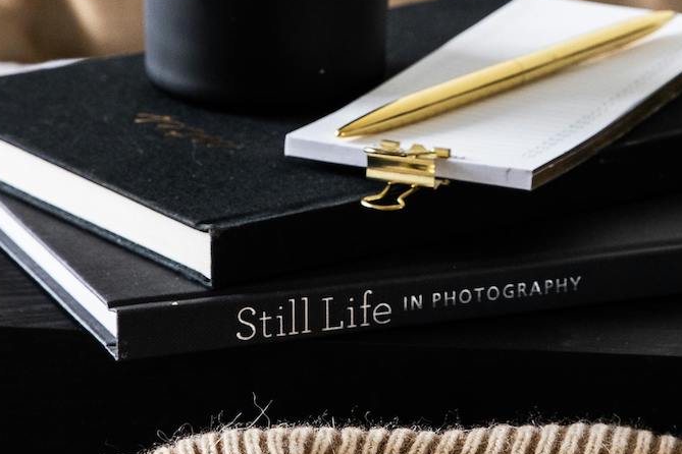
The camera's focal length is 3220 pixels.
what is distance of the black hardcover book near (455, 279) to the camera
about 885 millimetres
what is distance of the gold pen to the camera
about 958 millimetres
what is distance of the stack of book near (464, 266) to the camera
about 889 millimetres
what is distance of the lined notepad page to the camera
about 945 millimetres
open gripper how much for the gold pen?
about 9 millimetres
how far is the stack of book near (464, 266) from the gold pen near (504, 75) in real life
about 87 millimetres
